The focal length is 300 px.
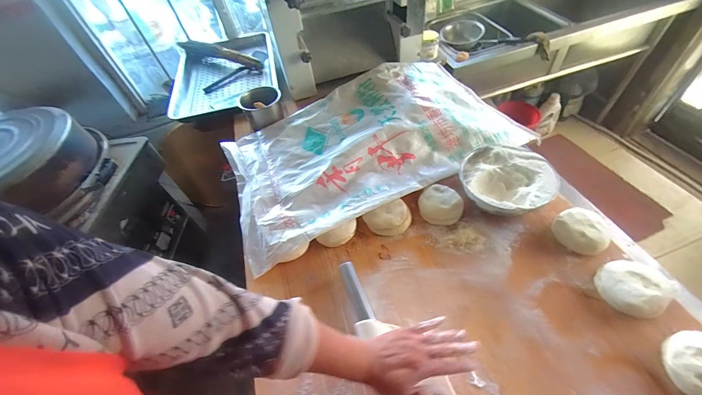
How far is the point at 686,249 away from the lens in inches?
55.77

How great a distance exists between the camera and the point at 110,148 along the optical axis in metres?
1.285

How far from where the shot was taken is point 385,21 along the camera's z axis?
3.529ft

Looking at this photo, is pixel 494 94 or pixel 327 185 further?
pixel 494 94

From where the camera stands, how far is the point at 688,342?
0.468 m

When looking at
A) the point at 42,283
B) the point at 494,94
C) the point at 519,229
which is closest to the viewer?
the point at 42,283

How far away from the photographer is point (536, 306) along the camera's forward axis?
22.03 inches

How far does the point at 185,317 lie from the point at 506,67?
155.5 centimetres

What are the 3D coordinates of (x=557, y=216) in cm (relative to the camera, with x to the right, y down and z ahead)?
(44.6, 4.1, 65.4)

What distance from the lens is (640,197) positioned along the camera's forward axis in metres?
1.639

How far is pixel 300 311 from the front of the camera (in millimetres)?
422

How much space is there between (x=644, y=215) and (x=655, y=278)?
140.8 centimetres

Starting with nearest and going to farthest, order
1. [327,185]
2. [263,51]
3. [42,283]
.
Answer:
[42,283] → [327,185] → [263,51]

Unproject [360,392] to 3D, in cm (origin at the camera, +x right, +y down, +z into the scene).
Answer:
(1.5, 32.4, 50.1)

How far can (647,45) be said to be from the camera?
1.629m

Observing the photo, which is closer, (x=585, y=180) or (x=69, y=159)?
(x=69, y=159)

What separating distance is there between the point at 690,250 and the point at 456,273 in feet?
5.208

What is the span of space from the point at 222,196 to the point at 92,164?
2.715 ft

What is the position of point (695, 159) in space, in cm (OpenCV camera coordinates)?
(211.6, -23.5, 185.5)

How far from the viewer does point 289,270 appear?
0.662 meters

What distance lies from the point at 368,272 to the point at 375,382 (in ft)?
0.749

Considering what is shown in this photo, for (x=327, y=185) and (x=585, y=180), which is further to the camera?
(x=585, y=180)

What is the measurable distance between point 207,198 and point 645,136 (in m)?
2.849
